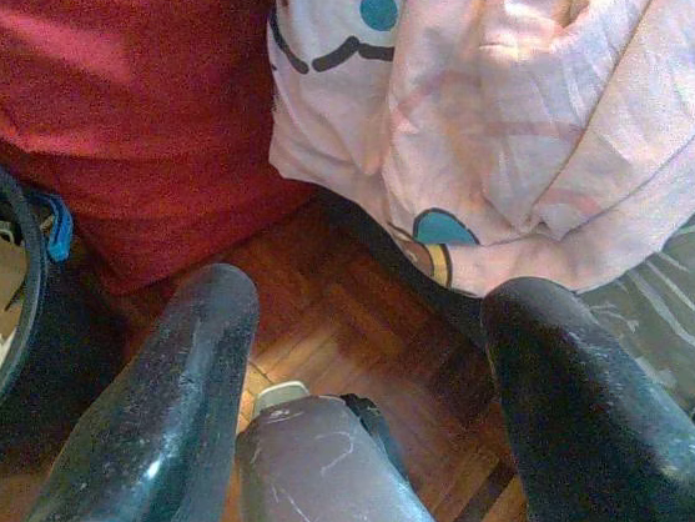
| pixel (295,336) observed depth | 63 cm |
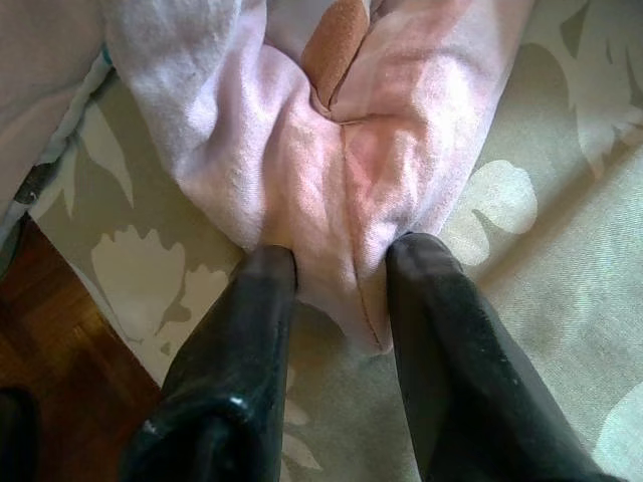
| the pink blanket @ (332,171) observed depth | 10 cm |
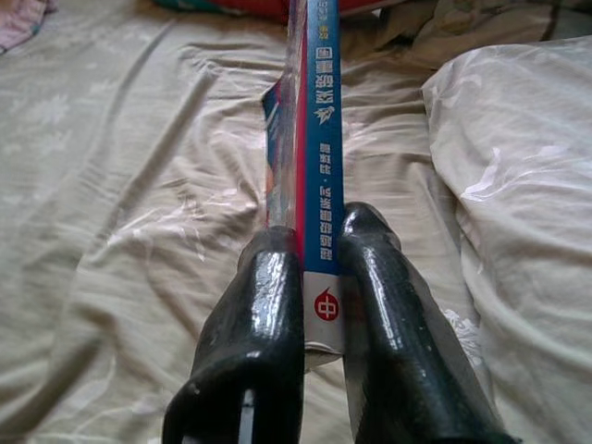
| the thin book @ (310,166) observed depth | 10 cm |
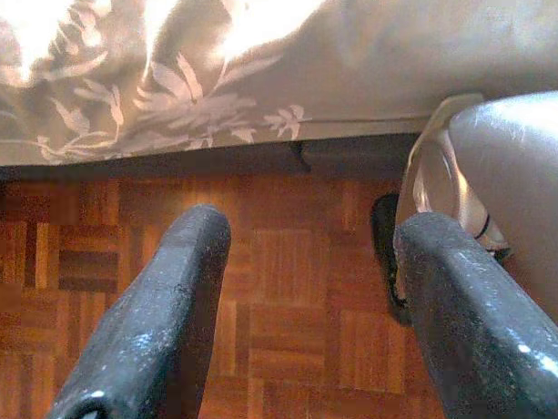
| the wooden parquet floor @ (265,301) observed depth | 68 cm |
